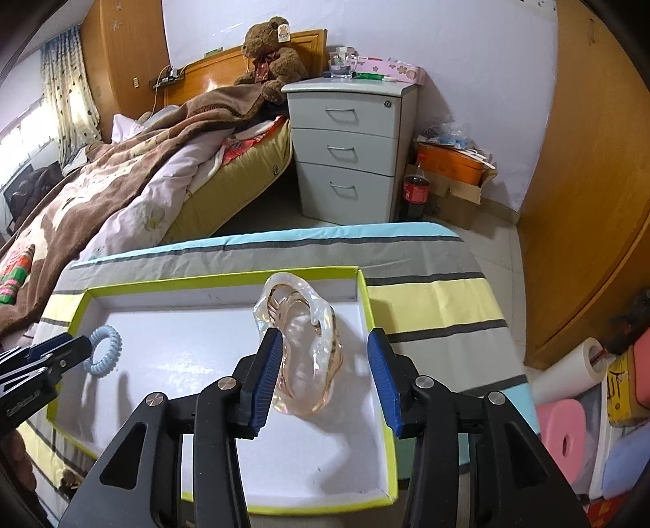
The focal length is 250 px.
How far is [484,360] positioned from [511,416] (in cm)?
11.4

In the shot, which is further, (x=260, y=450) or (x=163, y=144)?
(x=163, y=144)

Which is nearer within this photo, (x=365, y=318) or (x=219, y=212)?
(x=365, y=318)

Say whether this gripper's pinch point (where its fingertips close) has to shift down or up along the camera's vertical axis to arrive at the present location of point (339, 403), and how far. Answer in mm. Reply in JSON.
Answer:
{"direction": "down", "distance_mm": 45}

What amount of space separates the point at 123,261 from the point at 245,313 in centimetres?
20.4

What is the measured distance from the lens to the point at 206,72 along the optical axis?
1103 millimetres

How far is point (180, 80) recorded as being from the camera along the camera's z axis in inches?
46.77

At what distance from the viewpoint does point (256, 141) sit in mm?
754

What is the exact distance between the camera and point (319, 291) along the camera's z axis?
0.184 meters

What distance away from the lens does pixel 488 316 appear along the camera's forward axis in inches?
6.76

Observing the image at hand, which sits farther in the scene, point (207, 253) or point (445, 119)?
point (445, 119)

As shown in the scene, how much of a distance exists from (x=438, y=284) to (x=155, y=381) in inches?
9.61

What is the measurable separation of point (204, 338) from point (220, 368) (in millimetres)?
30

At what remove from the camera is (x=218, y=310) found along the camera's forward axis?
0.190 meters

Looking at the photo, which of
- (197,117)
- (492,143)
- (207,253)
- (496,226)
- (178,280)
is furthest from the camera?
(496,226)

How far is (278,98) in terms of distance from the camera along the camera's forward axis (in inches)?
29.25

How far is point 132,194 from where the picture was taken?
19.71 inches

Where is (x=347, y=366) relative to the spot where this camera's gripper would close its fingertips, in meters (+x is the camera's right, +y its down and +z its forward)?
(0.015, 0.025, 0.028)

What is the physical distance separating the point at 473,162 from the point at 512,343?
3.007ft

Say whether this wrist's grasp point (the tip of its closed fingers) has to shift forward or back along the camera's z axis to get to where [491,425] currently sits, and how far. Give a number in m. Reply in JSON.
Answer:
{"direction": "back", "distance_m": 0.077}

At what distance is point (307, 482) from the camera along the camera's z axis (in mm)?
108

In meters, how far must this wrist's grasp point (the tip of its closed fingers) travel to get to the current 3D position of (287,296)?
0.052

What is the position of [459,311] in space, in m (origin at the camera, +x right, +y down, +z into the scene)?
(0.110, 0.030, 0.178)

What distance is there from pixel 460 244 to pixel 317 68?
110.3 cm

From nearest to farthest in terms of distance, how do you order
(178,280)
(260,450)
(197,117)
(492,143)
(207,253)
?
(260,450), (178,280), (207,253), (197,117), (492,143)

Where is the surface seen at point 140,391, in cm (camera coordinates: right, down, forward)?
(-14.3, 9.3, 14.1)

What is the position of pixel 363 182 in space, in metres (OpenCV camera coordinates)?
(0.144, -0.320, 0.838)
